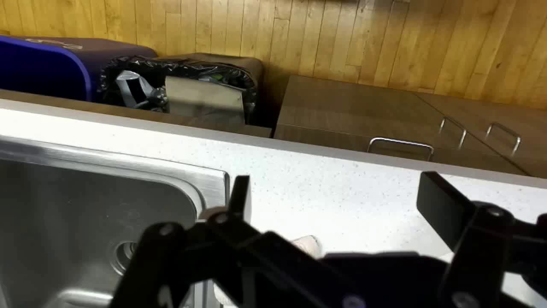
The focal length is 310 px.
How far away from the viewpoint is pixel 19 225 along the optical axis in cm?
59.6

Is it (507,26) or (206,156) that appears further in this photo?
(507,26)

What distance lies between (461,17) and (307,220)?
999mm

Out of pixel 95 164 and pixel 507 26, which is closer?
pixel 95 164

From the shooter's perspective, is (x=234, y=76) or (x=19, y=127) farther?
(x=234, y=76)

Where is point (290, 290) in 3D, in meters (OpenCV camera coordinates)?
(0.004, 0.034, 0.078)

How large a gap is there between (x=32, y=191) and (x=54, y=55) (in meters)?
0.438

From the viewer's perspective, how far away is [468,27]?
1.055 m

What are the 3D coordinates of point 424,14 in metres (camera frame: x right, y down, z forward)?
(0.500, -0.472, 1.057)

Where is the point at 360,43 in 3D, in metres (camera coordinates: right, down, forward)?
(0.302, -0.395, 1.119)

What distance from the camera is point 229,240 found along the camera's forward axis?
0.103 metres

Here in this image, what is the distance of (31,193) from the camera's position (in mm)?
588

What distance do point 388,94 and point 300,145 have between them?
70.7 centimetres

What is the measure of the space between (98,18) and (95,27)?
0.036 meters

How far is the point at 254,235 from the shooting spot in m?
0.099

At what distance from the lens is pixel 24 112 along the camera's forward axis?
1.376 ft

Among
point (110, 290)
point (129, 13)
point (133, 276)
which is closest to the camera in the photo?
point (133, 276)

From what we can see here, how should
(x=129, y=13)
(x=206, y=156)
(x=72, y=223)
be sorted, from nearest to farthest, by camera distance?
(x=206, y=156), (x=72, y=223), (x=129, y=13)

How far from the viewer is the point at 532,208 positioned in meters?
0.413

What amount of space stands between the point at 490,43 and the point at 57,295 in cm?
145.7

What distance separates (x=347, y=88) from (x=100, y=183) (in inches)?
30.35

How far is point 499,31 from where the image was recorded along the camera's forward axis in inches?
41.30

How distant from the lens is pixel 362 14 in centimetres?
108.1
